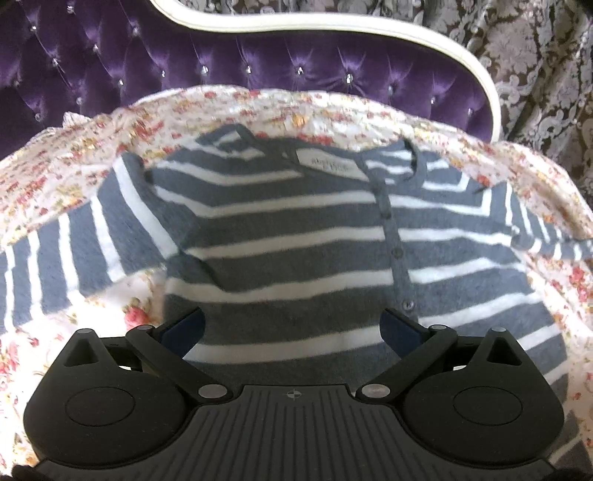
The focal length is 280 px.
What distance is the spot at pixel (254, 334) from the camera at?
about 16.0 cm

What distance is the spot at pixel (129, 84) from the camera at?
about 44.5 cm

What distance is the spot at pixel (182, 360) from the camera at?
about 7.3 cm

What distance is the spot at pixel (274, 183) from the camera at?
about 24.4 cm

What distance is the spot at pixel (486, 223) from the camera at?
about 24.8 cm

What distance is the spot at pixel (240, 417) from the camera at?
about 5.1 cm

